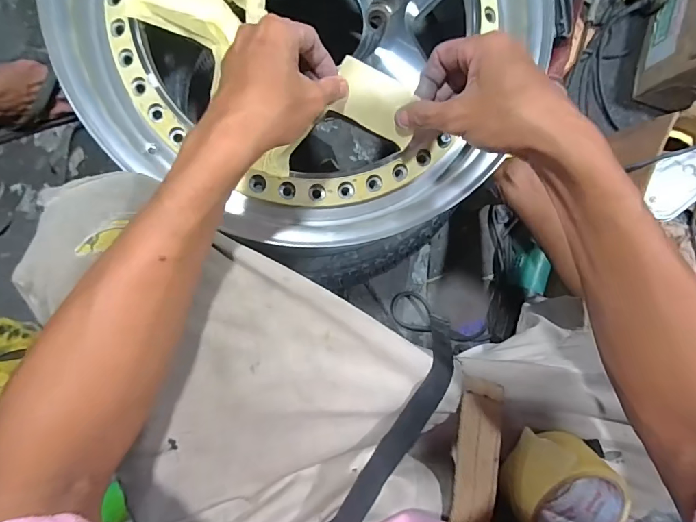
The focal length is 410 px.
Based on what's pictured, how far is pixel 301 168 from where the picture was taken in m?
0.69

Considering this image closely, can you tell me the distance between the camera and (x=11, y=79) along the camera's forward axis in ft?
2.04

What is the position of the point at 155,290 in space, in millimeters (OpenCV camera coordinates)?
(-114, 18, 236)

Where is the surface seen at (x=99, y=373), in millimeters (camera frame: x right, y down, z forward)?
(-136, 62, 219)

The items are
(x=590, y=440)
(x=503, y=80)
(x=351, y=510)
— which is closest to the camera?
(x=503, y=80)

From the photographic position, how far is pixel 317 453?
1.098 ft

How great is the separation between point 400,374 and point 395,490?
91 mm

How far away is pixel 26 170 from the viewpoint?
2.197 feet

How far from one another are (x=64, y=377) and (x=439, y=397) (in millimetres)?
270

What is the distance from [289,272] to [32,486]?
0.19 metres

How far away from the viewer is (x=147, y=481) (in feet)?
1.02

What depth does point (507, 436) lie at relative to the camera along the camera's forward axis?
374 mm

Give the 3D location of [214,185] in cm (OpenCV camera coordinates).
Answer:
(-8.2, -4.6, 24.5)

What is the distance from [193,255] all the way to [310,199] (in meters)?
0.16

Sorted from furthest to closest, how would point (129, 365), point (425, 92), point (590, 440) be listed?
point (590, 440), point (425, 92), point (129, 365)

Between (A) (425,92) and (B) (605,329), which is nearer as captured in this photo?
(B) (605,329)

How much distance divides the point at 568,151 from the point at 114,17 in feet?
1.33

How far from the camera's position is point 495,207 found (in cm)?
77.8

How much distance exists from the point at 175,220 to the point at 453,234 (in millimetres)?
607

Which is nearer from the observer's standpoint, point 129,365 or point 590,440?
point 129,365

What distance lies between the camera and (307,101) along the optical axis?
0.29 m

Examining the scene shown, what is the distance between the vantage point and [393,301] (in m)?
0.73

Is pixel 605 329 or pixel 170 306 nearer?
pixel 170 306
